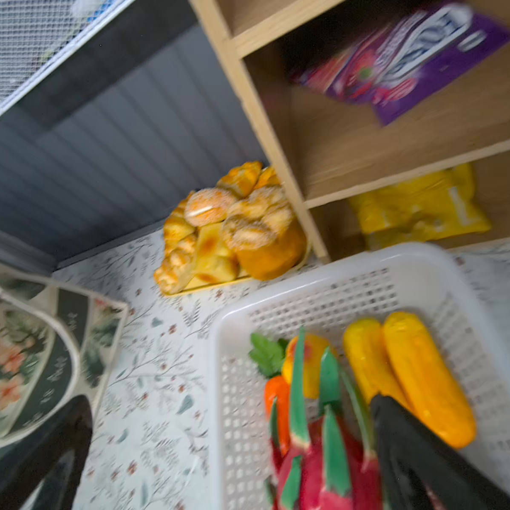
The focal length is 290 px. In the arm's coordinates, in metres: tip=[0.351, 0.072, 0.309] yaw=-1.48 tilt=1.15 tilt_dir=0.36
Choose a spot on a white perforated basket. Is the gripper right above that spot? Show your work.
White perforated basket: at (408, 277)
Where the gripper would land: (374, 442)
Error right in the image ≈ 0.080 m
Error up in the image ≈ 0.127 m
Image right, in the arm's axes = (cos(yaw), sin(yaw)) = (cos(-1.48), sin(-1.48)) = (0.091, -0.996)
Image up, in the arm's axes = (-sin(yaw), cos(yaw)) = (0.996, 0.091)
Move = error right * image right + error up * image up = 0.080 * (0.091, -0.996) + 0.127 * (0.996, 0.091) = (0.134, -0.068) m
Target = tip + move = (0.351, 0.072) + (0.134, -0.068) = (0.485, 0.004) m
Length of the move = sqrt(0.134^2 + (-0.068)^2) = 0.150 m
Lined up (within 0.02 m)? 0.150 >= 0.02, so no
